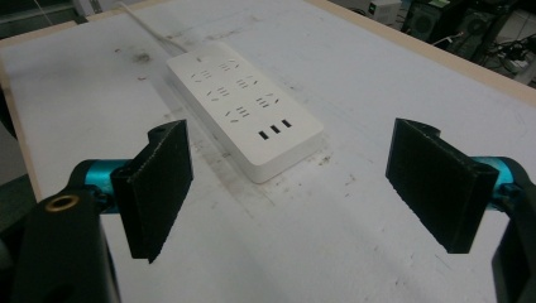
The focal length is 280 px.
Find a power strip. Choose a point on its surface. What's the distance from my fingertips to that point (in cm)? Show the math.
Where the fingertips would meet: pixel (289, 167), depth ≈ 11.2 cm
Power strip: pixel (267, 130), depth ≈ 27.2 cm
Forward = object depth - fingertip depth = 27.2 - 11.2 = 16.0 cm
Right of the fingertips ≈ -0.9 cm
Down from the fingertips ≈ -2.7 cm
Total distance = √(forward² + right² + down²) = √(16.0² + (-0.9)² + (-2.7)²) = 16.3 cm
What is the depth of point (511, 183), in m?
0.08
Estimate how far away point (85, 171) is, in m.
0.08
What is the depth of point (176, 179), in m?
0.10
